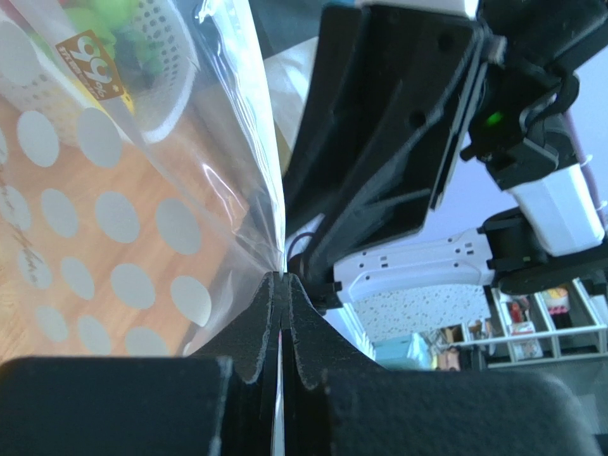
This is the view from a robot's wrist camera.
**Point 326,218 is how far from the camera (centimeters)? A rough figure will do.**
Approximately 18 centimeters

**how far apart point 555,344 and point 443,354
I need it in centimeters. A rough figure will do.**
Approximately 106 centimeters

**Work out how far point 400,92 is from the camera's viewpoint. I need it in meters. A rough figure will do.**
Approximately 0.18 meters

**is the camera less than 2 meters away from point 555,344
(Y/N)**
N

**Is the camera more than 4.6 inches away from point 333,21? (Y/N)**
Y

